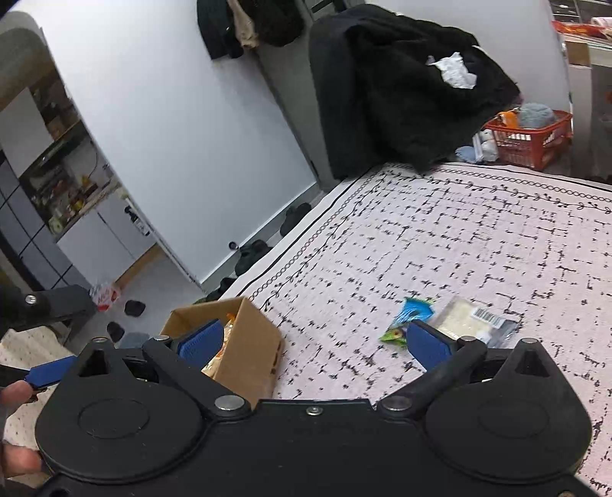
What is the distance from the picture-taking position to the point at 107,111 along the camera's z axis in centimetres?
87.6

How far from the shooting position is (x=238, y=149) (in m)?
1.324

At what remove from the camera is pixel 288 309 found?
1.329 feet

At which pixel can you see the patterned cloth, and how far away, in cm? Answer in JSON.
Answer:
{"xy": [478, 237], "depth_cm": 32.4}

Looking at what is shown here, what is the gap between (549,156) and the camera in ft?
1.155

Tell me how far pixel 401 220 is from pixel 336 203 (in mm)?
157

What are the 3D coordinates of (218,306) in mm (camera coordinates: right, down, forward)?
(-117, 66, 335)

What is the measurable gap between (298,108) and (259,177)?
1.360ft

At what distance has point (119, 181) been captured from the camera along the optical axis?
3.341 feet

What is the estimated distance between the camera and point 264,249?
1377 mm

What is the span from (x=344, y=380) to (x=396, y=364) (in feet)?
0.188

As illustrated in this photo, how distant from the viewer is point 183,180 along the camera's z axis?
1.192 m

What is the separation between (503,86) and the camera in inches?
17.82

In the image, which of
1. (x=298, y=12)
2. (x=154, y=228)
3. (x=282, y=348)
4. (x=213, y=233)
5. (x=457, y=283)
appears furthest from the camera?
(x=213, y=233)

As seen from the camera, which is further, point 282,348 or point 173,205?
point 173,205

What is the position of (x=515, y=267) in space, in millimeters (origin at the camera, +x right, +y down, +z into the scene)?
(230, 17, 268)

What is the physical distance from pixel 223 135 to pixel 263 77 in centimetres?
39.6

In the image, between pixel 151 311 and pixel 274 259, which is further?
pixel 151 311
